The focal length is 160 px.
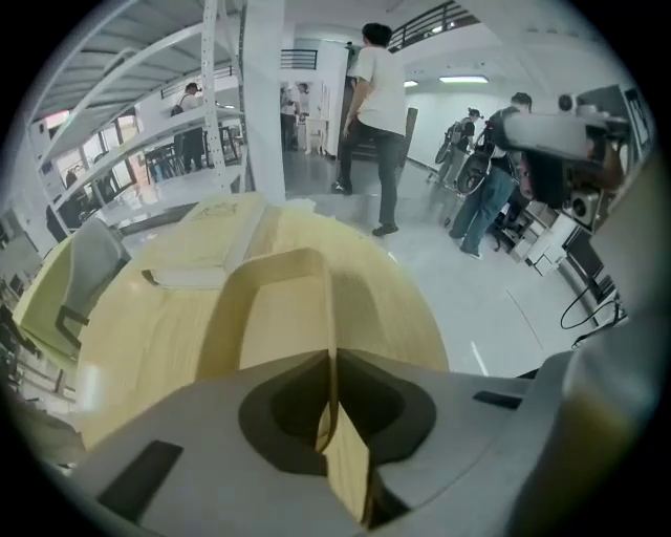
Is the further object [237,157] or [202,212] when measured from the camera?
[237,157]

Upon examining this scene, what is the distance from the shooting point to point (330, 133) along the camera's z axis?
8.570ft

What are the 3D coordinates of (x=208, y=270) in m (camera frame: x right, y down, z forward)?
(-0.163, 0.005, 0.169)

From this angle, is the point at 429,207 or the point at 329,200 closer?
the point at 329,200

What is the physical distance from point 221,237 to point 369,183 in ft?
6.72

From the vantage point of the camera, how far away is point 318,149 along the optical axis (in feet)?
10.42

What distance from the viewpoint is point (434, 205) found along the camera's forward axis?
1.79m

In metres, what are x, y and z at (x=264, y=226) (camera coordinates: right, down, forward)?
(-0.146, -0.083, 0.302)

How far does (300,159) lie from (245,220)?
9.952ft

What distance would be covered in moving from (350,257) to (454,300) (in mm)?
1303

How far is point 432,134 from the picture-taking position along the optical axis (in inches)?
121.35

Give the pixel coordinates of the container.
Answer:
(273, 314)

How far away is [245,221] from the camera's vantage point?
240mm

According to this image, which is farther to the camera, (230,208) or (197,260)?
(230,208)

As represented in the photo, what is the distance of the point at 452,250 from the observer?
1586 mm

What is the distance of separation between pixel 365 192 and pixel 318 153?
243.3cm

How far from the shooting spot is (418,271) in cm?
129.2

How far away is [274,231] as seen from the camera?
29.5cm
